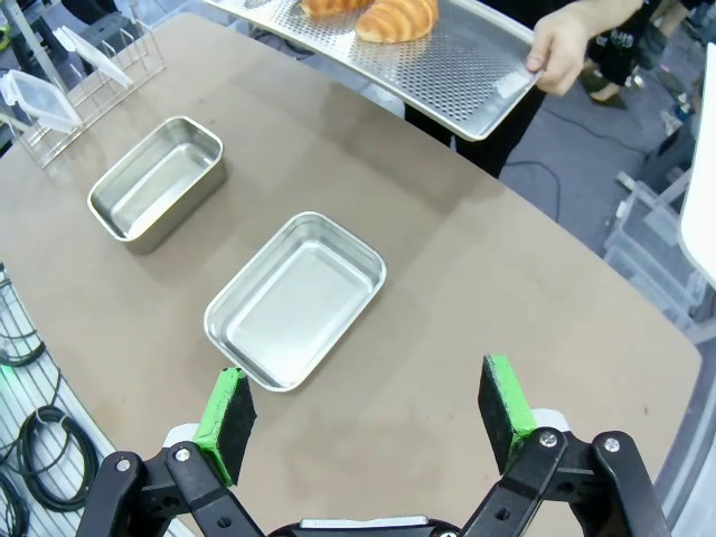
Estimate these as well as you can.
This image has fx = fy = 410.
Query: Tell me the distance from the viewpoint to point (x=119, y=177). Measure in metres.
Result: 0.488 metres
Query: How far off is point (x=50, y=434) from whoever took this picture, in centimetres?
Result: 50.4 centimetres
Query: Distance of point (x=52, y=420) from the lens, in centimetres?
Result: 50.4 centimetres
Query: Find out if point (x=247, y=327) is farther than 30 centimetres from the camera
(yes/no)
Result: yes
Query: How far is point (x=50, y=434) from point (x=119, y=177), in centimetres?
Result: 44.1 centimetres
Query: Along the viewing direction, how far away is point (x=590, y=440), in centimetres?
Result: 41.2 centimetres
